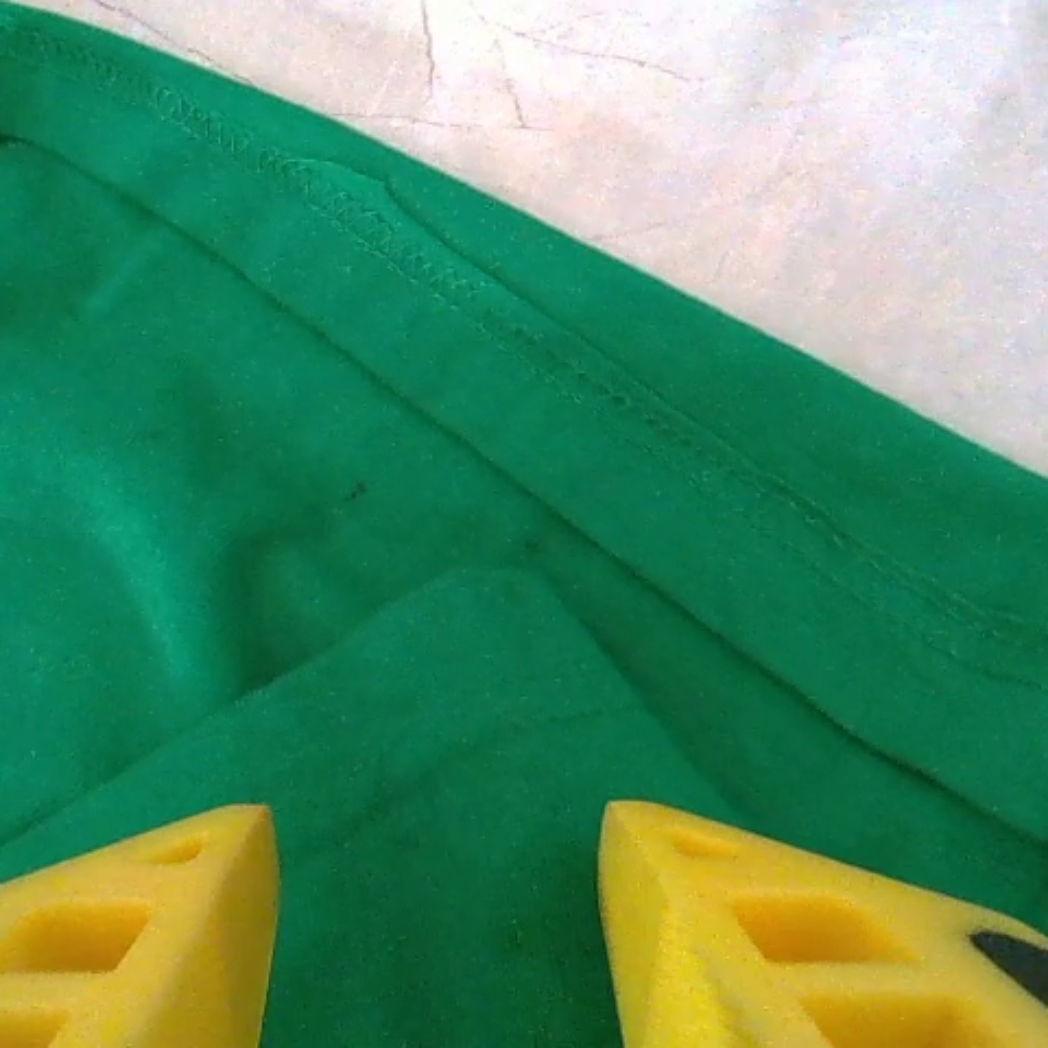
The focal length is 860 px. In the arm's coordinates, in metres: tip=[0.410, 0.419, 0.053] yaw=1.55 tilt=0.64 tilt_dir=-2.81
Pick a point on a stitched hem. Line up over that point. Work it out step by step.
Stitched hem: at (608, 372)
Going straight down, the gripper lands at: (465, 823)
Gap right in the image: about 0.019 m
Gap up in the image: about 0.060 m
Image right, in the arm's axes = (cos(yaw), sin(yaw)) = (cos(1.55), sin(1.55)) = (0.021, 1.000)
Image up, in the arm's axes = (-sin(yaw), cos(yaw)) = (-1.000, 0.021)
Move = gap right * image right + gap up * image up = 0.019 * (0.021, 1.000) + 0.060 * (-1.000, 0.021) = (-0.060, 0.020) m
New position = tip + move = (0.410, 0.419) + (-0.060, 0.020) = (0.350, 0.439) m
Distance to move = sqrt((-0.060)^2 + 0.020^2) = 0.063 m
Lined up already (within 0.02 m)? 0.063 >= 0.02, so no
